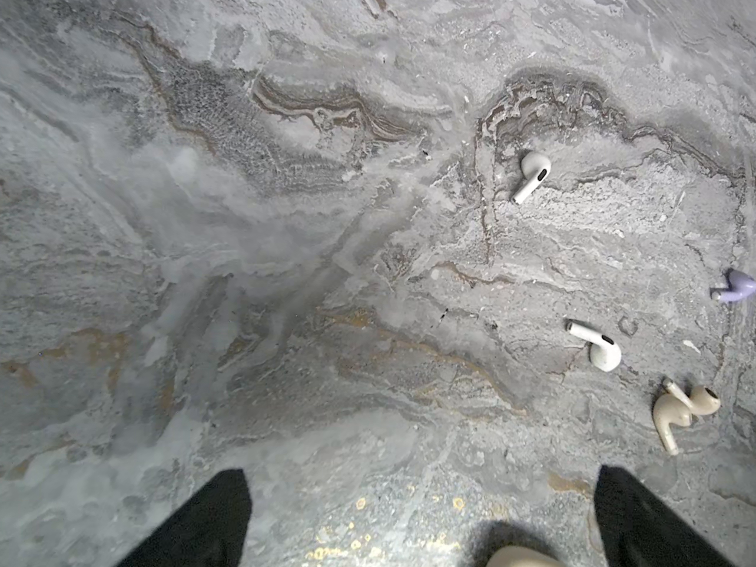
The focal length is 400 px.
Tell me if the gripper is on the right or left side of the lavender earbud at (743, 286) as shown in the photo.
left

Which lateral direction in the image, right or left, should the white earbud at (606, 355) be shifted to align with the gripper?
left

